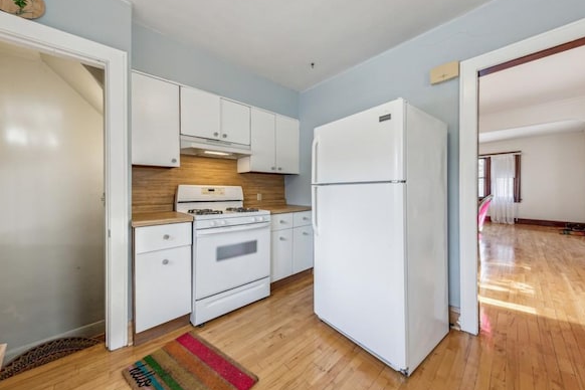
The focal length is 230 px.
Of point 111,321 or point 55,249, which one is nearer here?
point 111,321

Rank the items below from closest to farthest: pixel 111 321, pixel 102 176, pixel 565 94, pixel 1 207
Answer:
pixel 111 321, pixel 1 207, pixel 102 176, pixel 565 94

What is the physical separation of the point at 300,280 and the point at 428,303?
1612 millimetres

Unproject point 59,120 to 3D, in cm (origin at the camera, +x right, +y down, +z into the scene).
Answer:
(-230, -73, 230)

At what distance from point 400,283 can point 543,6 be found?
2.10m

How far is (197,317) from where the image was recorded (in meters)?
1.95

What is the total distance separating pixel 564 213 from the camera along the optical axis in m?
6.35

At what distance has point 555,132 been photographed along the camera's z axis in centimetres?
624

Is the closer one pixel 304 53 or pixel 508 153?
pixel 304 53

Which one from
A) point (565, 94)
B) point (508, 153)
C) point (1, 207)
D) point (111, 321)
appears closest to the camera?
point (111, 321)

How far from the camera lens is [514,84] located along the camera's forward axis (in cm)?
366

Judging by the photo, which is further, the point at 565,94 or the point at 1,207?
the point at 565,94

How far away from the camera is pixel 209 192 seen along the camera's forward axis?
8.56 feet

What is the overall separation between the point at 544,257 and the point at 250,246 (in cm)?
467

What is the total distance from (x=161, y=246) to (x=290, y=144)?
2.10 metres

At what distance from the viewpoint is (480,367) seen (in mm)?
1510

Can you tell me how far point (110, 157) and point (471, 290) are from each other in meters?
2.92

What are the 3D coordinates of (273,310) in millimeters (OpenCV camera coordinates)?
(-184, 1117, 2244)

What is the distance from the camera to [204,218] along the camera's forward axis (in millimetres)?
1976

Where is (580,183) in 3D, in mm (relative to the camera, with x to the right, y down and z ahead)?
(7358, -281, 6123)

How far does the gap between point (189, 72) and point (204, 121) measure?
512mm

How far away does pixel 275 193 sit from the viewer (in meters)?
3.48

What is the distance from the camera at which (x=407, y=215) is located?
1462mm
